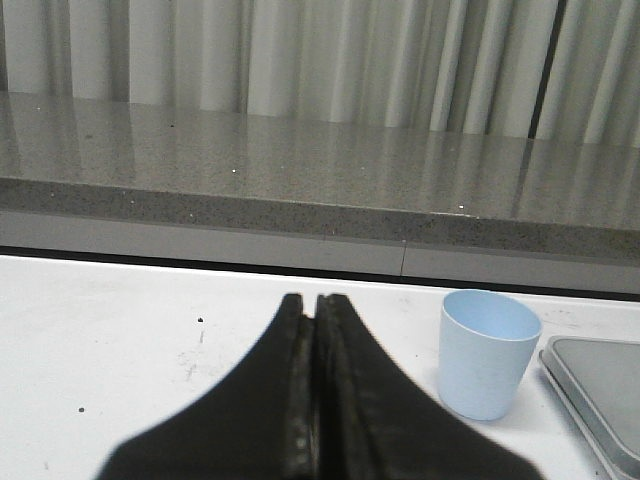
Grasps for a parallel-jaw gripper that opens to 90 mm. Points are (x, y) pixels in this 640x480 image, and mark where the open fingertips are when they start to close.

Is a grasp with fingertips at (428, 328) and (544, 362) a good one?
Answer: Yes

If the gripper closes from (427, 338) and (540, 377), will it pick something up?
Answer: Yes

